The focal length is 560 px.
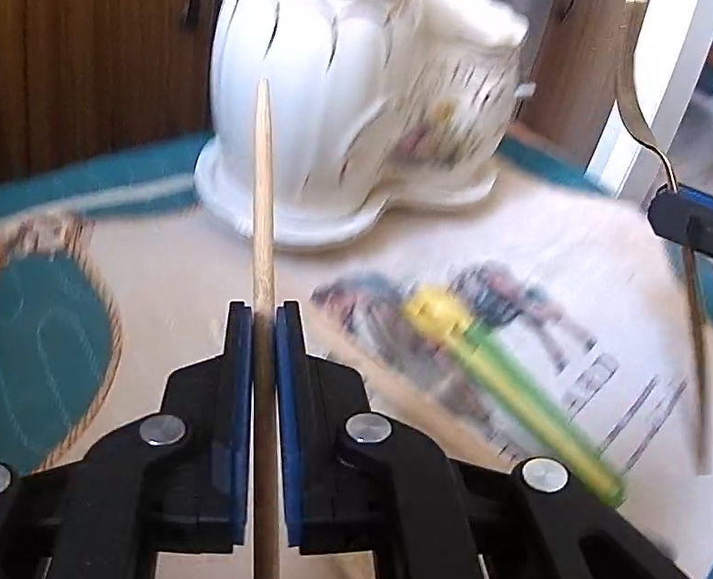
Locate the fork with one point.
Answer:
(630, 100)

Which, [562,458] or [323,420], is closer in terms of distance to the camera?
[323,420]

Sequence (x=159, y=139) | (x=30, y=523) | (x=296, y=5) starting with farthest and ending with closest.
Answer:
1. (x=159, y=139)
2. (x=296, y=5)
3. (x=30, y=523)

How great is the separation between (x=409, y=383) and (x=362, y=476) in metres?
0.163

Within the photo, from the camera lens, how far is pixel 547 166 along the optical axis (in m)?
0.408

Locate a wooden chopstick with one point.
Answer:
(264,209)

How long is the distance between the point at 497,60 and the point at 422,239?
10.7 cm

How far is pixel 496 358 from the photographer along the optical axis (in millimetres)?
255

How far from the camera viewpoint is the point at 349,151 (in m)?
0.234

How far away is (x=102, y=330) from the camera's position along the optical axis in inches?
8.54

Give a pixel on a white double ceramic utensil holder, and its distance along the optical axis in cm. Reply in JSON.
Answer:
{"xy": [321, 73], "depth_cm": 20.3}

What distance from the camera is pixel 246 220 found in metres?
0.259

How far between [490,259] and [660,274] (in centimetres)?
13.2

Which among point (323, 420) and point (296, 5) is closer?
point (323, 420)

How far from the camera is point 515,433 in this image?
0.767 ft

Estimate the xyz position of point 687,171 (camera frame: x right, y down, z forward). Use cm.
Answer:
(127.7, -37.4, 182.8)

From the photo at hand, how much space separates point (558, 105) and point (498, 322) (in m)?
0.902

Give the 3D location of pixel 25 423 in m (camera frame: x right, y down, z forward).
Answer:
(-0.118, 0.055, 0.177)

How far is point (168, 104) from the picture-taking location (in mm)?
522

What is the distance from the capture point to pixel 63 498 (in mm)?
70
